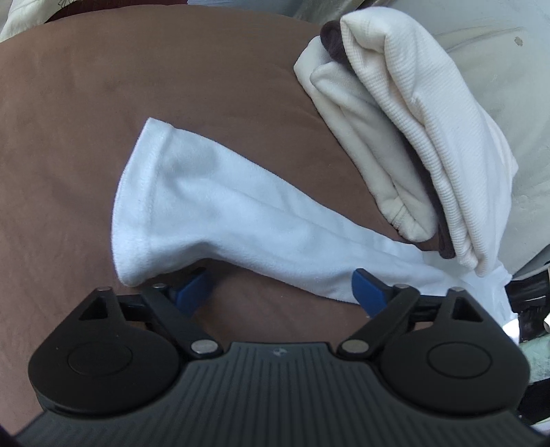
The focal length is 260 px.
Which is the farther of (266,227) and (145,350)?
(266,227)

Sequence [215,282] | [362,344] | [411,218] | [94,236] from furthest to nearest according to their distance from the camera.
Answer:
1. [411,218]
2. [215,282]
3. [94,236]
4. [362,344]

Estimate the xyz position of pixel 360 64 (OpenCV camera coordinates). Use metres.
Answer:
(0.062, -0.115, 0.163)

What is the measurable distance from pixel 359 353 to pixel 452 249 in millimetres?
217

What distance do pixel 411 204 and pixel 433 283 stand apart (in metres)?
0.092

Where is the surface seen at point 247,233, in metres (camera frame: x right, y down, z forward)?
(-0.019, 0.011, 0.152)

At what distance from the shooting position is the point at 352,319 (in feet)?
0.591

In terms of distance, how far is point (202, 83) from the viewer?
7.32 inches

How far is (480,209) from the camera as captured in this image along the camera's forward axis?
0.175 m

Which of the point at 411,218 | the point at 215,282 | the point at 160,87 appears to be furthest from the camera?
the point at 411,218

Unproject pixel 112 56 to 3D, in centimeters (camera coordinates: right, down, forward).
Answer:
(-13.5, -12.9, 14.4)

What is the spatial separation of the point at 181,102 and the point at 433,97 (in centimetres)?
19.4

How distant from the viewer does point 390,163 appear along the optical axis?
0.236 metres

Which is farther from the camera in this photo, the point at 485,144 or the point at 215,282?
the point at 485,144

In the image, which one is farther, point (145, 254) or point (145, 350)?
point (145, 254)

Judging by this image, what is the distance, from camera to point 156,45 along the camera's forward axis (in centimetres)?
17.3

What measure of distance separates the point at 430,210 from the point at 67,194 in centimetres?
29.4

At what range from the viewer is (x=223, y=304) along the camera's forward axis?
13.3 centimetres

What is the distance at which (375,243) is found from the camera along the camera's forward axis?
22.9 centimetres

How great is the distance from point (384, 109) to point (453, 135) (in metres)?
0.062

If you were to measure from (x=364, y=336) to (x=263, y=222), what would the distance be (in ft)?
0.350

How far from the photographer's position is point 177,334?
0.215 feet

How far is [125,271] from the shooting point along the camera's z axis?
4.04 inches
